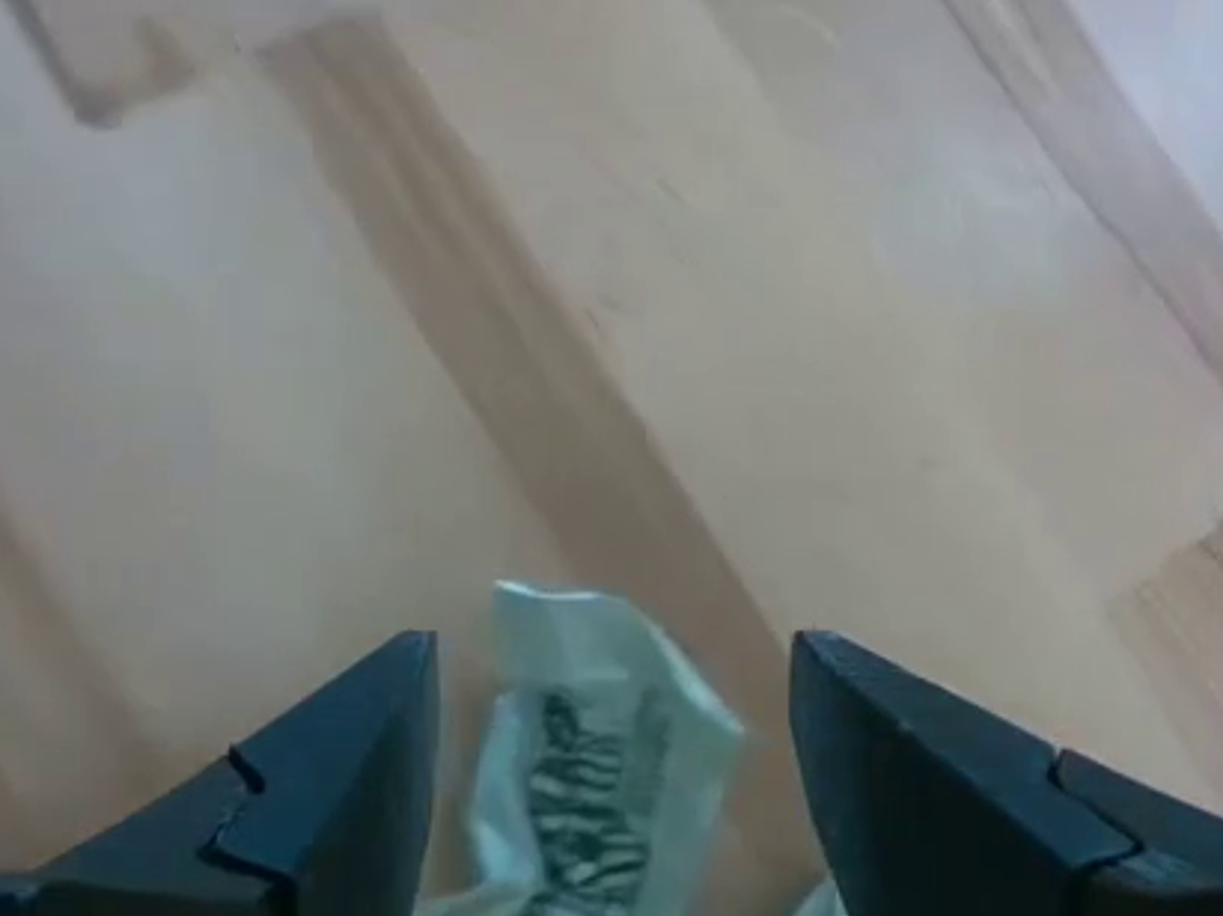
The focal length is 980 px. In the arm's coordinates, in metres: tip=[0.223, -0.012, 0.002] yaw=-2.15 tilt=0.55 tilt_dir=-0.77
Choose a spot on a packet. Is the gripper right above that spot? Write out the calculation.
Packet: pixel (566, 792)
Spot straight below the gripper: (624, 686)
Gap right in the image ≈ -0.006 m
Gap up in the image ≈ -0.012 m
Image right, in the arm's axes = (cos(yaw), sin(yaw)) = (cos(-2.15), sin(-2.15)) = (-0.547, -0.837)
Image up, in the arm's axes = (-sin(yaw), cos(yaw)) = (0.837, -0.547)
Move = gap right × image right + gap up × image up = -0.006 × (-0.547, -0.837) + (-0.012) × (0.837, -0.547) = (-0.007, 0.012) m
Target = tip + move = (0.223, -0.012) + (-0.007, 0.012) = (0.216, 0.000) m
Distance to move = √((-0.007)² + 0.012²) = 0.014 m
Lined up (within 0.02 m)? 0.014 < 0.02, so yes
